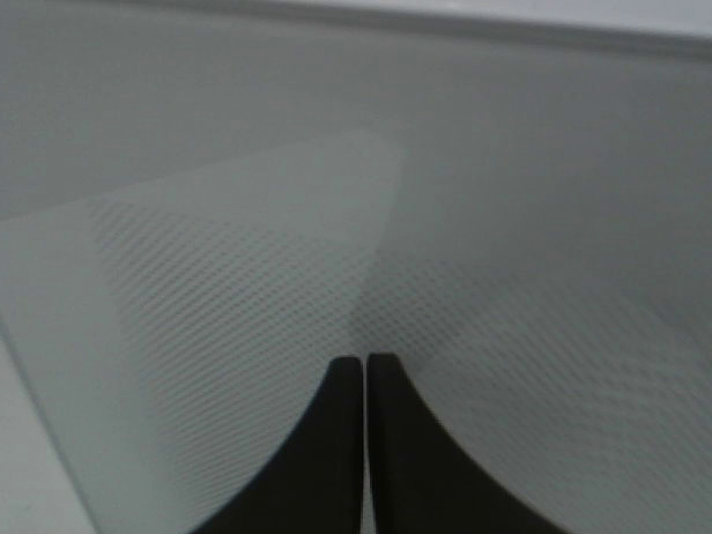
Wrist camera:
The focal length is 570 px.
Work out which of the surface at (341,438) and the surface at (429,521) is closer to the camera. Answer in a sentence.

Between the surface at (341,438) and the surface at (429,521), the one more in the foreground is the surface at (429,521).

How far from the surface at (447,527) is the surface at (429,521)? Use centimeters. Answer in a sentence.

Taking depth into account, the surface at (429,521) and the surface at (447,527) are 0.2 centimetres apart.

What's the depth of the surface at (16,475) in this frame? Use centimeters. Answer in a sentence.

The camera's distance to the surface at (16,475) comes out to 30.0 centimetres.

distance camera the surface at (84,473)
Use centimeters. Answer in a sentence.

The surface at (84,473) sits 22.5 centimetres from the camera.

Kindly provide the distance between the surface at (314,477) and the surface at (84,473). Use centimeters. Answer in a sentence.

Going straight from the surface at (314,477) to the surface at (84,473) covers 18.5 centimetres.

What's the z-distance of the surface at (38,502) from the camera? Use centimeters. Answer in a sentence.

Looking through the camera, the surface at (38,502) is about 29.7 centimetres away.

